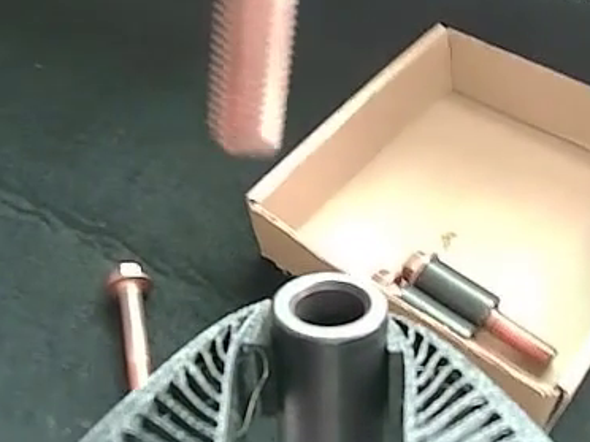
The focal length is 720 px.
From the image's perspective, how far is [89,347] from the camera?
32.7 centimetres

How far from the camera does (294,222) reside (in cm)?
34.8

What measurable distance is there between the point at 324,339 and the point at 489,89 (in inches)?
11.96

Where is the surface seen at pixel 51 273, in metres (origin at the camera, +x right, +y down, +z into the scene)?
(-0.117, 0.025, 0.356)

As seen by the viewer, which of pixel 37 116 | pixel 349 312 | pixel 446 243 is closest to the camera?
pixel 349 312

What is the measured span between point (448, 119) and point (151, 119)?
16.9 centimetres

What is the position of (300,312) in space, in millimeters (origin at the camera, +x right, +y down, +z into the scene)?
(1, 16, 125)

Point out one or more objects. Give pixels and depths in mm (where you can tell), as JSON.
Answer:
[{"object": "held bolt", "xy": [252, 51]}, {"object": "dark sleeve", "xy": [330, 392], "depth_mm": 118}]

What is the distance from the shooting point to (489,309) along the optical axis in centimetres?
29.7

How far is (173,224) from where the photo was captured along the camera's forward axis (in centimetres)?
36.8

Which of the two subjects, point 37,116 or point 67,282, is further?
point 37,116

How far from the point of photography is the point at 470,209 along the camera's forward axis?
35.3 centimetres

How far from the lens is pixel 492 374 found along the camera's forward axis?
0.925 ft

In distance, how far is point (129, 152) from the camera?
0.404 meters

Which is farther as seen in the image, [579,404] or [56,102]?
[56,102]

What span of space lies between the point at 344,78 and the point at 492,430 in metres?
0.347

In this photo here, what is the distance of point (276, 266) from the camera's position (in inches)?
13.61

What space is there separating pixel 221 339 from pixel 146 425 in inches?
0.92
